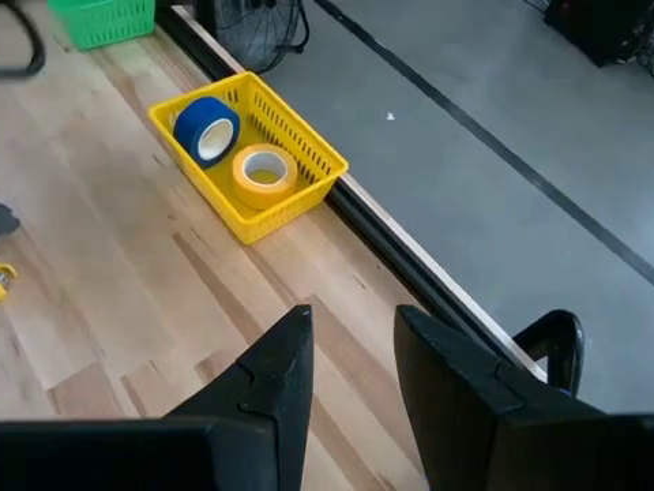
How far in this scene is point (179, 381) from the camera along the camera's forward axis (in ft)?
1.047

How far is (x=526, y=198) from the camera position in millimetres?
1733

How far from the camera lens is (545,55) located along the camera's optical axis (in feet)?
7.697

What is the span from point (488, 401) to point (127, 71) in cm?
53.7

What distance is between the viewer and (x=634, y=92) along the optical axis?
7.500ft

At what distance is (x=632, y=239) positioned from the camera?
1.709 m

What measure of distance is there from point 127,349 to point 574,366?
13.06 inches

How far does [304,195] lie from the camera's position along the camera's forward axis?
36.3 centimetres

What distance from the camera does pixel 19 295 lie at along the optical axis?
333mm

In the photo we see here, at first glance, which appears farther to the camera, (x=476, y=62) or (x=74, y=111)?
(x=476, y=62)

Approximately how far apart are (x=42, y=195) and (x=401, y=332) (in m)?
0.399

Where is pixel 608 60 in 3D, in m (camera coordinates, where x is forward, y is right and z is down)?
(2.348, 1.495, -0.982)

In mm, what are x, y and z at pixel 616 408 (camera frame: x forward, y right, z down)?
(1313, 861, 485)

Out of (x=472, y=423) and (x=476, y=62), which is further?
(x=476, y=62)

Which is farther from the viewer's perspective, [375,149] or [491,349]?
[375,149]

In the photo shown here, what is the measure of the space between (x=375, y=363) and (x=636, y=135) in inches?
91.55

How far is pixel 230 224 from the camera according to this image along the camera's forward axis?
0.375 m
